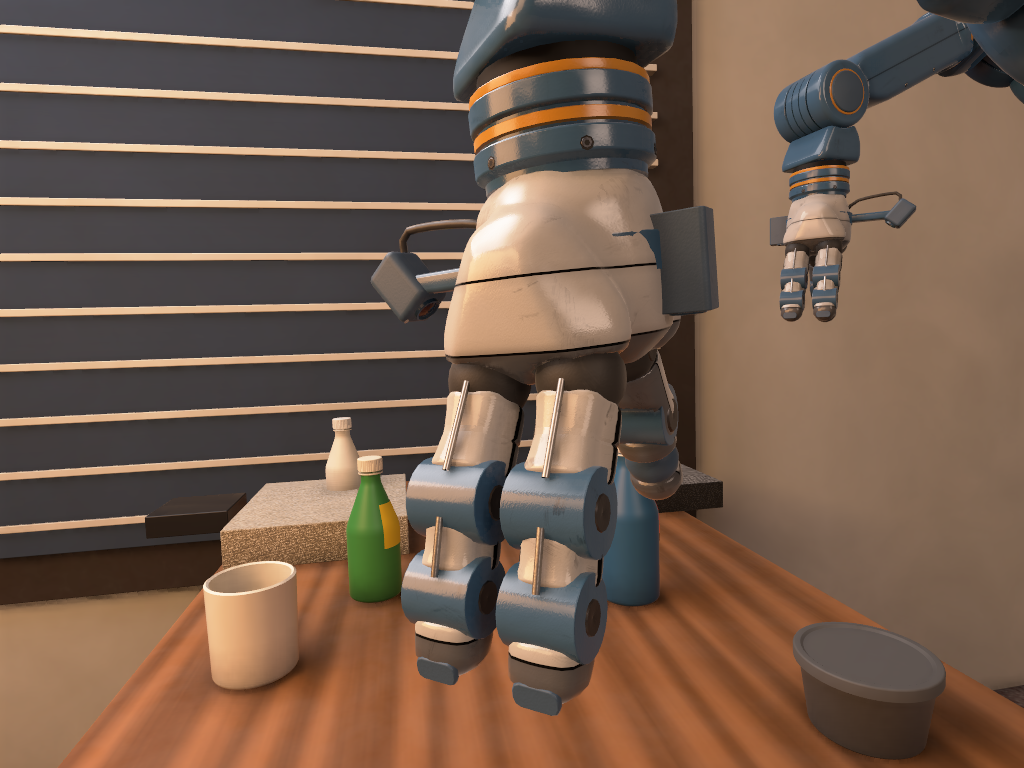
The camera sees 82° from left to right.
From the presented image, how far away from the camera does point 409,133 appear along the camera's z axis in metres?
1.249

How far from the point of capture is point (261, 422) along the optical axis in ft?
4.035

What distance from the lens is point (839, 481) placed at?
1.558 m

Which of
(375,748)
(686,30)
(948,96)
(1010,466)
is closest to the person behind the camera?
(375,748)

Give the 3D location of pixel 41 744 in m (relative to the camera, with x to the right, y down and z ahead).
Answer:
(-0.985, 0.755, 1.236)

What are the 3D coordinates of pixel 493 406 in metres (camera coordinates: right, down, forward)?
(-0.005, 0.006, 0.168)

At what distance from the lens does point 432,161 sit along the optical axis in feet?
4.138

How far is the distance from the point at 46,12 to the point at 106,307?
0.558m

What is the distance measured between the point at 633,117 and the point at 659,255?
41mm

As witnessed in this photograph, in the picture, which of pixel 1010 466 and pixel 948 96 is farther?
pixel 1010 466

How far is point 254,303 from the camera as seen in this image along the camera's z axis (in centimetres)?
121.3

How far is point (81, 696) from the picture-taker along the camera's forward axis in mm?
1244

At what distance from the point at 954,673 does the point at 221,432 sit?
1.217 meters

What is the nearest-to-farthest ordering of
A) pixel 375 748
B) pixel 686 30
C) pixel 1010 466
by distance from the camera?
pixel 375 748, pixel 686 30, pixel 1010 466

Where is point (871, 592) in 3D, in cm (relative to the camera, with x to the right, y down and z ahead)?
(97.4, 56.5, 159.8)

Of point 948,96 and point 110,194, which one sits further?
point 948,96

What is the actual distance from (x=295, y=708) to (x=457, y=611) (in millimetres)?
411

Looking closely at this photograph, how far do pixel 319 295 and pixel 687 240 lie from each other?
116.3 centimetres

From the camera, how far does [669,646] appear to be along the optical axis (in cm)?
54.9

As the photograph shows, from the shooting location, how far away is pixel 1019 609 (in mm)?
1697

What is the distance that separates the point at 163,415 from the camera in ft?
3.901

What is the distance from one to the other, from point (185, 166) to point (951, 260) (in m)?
1.873

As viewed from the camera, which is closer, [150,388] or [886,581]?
[150,388]
